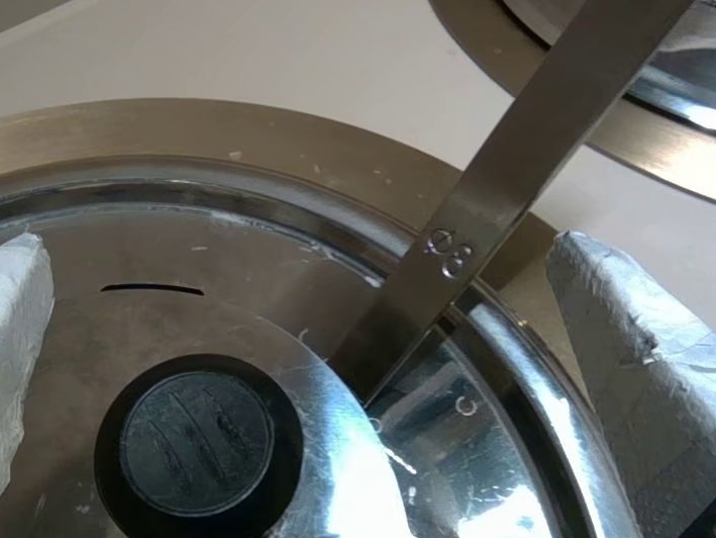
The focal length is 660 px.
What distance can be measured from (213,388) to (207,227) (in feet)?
0.246

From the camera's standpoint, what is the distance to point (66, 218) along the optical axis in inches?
8.02

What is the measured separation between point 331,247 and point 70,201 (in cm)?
8.8

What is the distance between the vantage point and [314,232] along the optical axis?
20.4cm

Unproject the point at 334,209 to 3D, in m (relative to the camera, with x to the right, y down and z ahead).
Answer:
(-0.008, -0.018, 0.203)

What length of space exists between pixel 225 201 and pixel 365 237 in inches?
1.87

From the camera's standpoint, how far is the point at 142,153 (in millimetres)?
213

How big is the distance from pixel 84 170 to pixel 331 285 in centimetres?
9.2

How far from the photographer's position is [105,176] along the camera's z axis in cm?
20.6

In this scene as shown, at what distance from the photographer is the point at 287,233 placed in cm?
20.6

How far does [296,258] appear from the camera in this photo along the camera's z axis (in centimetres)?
19.9

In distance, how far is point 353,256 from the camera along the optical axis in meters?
0.200

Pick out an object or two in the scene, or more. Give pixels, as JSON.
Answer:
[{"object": "black knob", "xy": [197, 455]}, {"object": "ladle rod", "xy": [505, 191]}, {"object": "lid", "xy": [163, 325]}]

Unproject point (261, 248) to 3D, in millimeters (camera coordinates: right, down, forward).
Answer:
(-31, -6, 201)

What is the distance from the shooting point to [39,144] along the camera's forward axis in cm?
21.2
